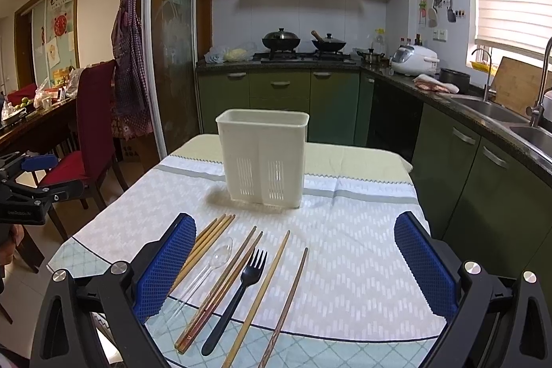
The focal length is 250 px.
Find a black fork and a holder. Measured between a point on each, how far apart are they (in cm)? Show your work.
Black fork: pixel (237, 296), depth ≈ 25.8 cm
Holder: pixel (262, 153), depth ≈ 38.2 cm
Offset in the image plane ≈ 17.7 cm
Depth offset = 38.2 − 25.8 = 12.4 cm
Distance = √(offset in the image plane² + depth offset²) = √(17.7² + 12.4²) = 21.6 cm
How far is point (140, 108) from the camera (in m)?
1.185
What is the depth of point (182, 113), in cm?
151.8
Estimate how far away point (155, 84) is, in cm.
111.0
